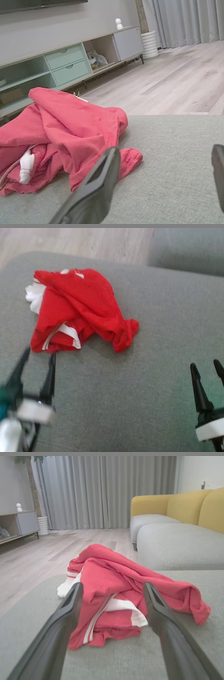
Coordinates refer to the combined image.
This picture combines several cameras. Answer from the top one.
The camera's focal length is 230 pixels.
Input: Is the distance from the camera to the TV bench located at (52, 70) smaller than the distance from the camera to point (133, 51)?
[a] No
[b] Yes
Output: b
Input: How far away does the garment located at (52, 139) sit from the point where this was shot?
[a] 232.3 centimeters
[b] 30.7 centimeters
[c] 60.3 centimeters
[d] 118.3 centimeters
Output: b
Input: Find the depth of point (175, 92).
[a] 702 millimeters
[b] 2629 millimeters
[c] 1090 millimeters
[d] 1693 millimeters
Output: d
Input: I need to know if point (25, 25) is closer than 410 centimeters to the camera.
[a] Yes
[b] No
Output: a
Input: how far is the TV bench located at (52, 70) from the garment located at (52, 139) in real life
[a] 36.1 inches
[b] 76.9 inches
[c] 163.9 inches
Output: b
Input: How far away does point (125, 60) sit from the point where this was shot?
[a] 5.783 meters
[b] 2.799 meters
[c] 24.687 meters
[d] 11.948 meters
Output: b
